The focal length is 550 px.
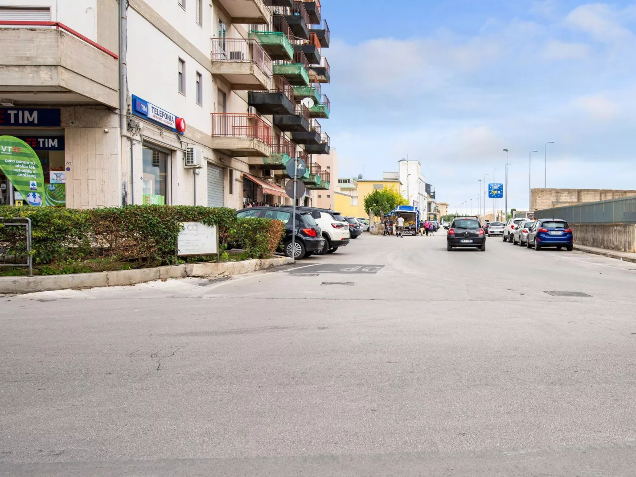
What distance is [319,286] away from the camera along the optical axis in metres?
11.6

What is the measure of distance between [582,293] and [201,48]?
1897 cm

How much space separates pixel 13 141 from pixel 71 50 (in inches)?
115

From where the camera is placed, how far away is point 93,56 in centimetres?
1491

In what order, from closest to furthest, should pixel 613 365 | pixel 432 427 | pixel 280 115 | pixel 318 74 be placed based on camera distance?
pixel 432 427, pixel 613 365, pixel 280 115, pixel 318 74

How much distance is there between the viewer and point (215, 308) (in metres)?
8.59

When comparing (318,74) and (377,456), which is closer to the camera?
(377,456)

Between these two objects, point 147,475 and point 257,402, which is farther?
point 257,402

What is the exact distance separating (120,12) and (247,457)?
16.5 meters

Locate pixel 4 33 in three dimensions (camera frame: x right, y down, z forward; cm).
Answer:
(-775, -507, 1371)

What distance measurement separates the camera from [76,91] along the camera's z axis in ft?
46.5

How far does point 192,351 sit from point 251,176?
25935 millimetres

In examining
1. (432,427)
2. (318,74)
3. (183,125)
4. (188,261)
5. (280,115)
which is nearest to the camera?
(432,427)

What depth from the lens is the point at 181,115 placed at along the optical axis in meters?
21.4

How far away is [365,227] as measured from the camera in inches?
2454

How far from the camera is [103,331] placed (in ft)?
22.3

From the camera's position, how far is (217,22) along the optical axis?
26.2 m

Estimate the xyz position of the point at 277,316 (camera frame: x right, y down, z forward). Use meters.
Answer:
(-0.58, 1.12, 7.89)

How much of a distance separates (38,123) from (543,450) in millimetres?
16308

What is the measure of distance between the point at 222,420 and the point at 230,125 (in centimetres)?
2393

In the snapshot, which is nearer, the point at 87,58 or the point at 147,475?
the point at 147,475

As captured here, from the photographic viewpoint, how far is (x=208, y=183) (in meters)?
25.0

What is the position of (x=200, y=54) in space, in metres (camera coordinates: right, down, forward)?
(-5.01, -7.84, 23.43)
